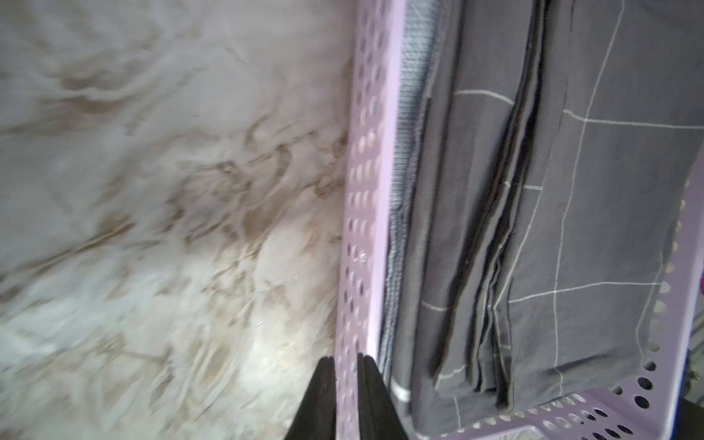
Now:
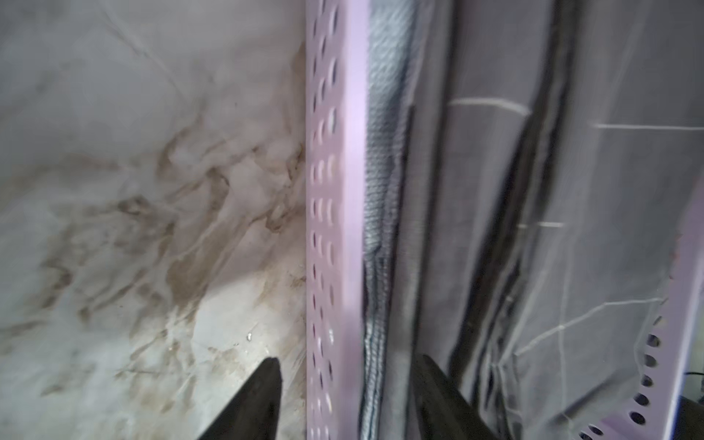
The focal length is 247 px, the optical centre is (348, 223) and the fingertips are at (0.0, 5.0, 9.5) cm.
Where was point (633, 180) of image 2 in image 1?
[621, 169]
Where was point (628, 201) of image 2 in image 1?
[619, 187]
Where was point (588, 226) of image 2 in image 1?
[578, 207]
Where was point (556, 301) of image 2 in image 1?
[551, 268]
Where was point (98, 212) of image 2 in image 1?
[205, 168]
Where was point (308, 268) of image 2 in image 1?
[344, 225]
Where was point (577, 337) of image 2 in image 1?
[572, 305]
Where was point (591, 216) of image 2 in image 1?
[582, 196]
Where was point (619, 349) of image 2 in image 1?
[619, 328]
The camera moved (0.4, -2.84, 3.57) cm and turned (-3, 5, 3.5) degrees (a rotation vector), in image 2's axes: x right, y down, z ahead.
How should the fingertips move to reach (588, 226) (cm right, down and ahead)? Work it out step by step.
In image 1: (578, 207)
Lens distortion: small
Corrected for the turn = (578, 207) rotated by (3, -5, -3.5) degrees = (540, 183)
Disparity in x = 540 - 588 = -48 px
Pixels from centre = 540 - 348 = 192 px
Depth = (focal length * move right - pixels from centre * move ahead) / disparity = (247 * 0.4 - 192 * 3.57) / (-48) = (98.8 - 685.44) / (-48) = -586.64 / (-48) = 12.2 cm
Right of the camera = (x - centre x) * depth / focal length = (588 - 348) * 12.2 / 247 = 11.9 cm
Down from the camera = (y - centre y) * depth / focal length = (226 - 223) * 12.2 / 247 = 0.1 cm
From the fingertips = (right, down, depth) - fingertips = (11.9, 0.1, 12.2) - (0.0, 5.0, 9.5) = (11.9, -4.9, 2.7) cm
Between the fingers? no
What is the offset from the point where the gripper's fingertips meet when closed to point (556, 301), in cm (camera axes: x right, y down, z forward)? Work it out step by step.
In image 1: (551, 268)
Lens distortion: small
Corrected for the turn = (551, 268) rotated by (3, -5, -3.5) degrees = (518, 241)
Disparity in y = 241 - 301 = -60 px
Pixels from centre = 241 - 223 = 18 px
Depth = (focal length * move down - pixels from centre * move ahead) / disparity = (247 * (-2.84) - 18 * 3.57) / (-60) = (-701.48 - 64.26) / (-60) = -765.74 / (-60) = 12.8 cm
Right of the camera ~ 10.8 cm
Down from the camera ~ 3.8 cm
From the fingertips = (right, down, depth) - fingertips = (10.8, 3.8, 12.8) - (0.0, 5.0, 9.5) = (10.8, -1.2, 3.3) cm
Between the fingers? no
